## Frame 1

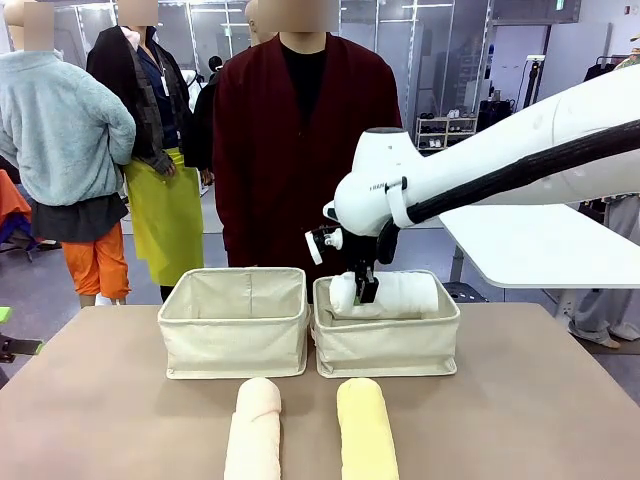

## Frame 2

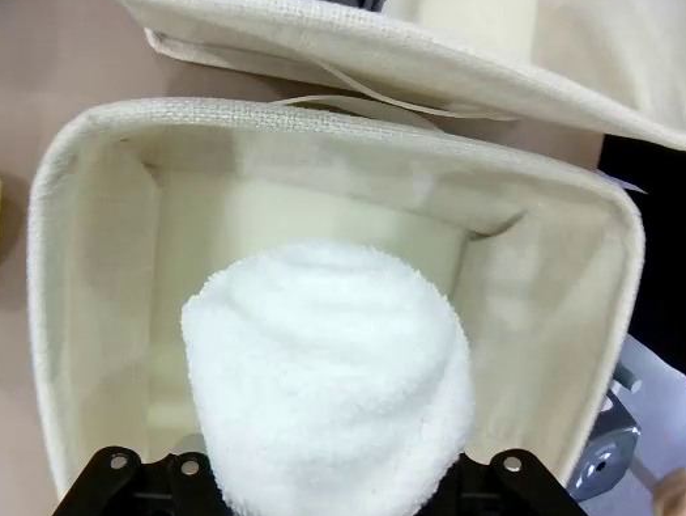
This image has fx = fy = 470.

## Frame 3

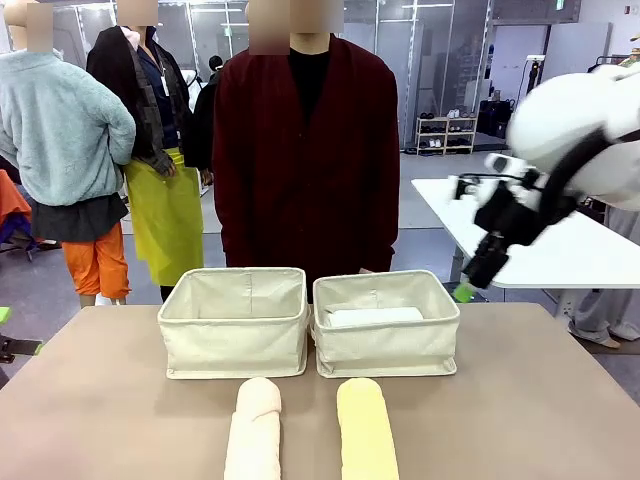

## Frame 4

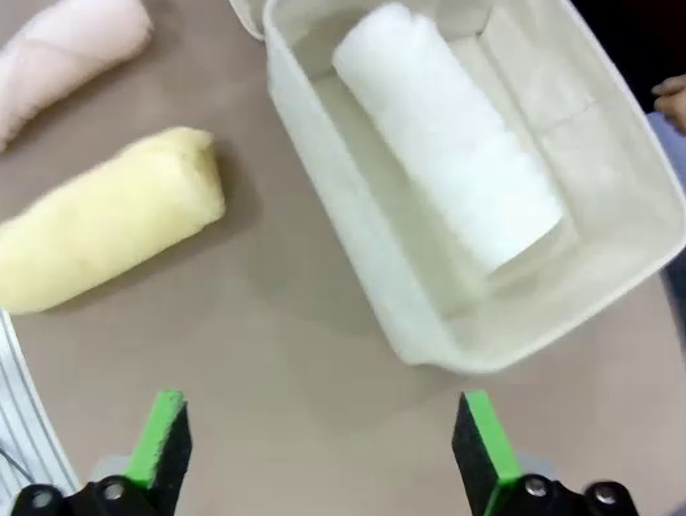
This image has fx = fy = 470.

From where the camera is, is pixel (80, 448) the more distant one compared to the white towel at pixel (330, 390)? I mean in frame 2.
Yep.
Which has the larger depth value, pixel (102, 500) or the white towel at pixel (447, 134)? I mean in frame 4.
The more distant is the white towel at pixel (447, 134).
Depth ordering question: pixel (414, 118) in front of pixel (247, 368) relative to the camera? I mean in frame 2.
Nope.
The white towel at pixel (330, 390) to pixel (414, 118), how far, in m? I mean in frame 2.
Around 0.187 metres.
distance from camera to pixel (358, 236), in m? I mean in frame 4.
Depth: 0.312 metres.
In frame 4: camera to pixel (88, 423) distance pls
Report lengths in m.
That's 0.362 metres.
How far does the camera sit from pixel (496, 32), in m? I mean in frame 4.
0.392 metres, roughly.
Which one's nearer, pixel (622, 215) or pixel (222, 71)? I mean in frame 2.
Pixel (622, 215) is nearer.
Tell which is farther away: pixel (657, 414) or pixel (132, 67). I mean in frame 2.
Pixel (657, 414) is deeper.
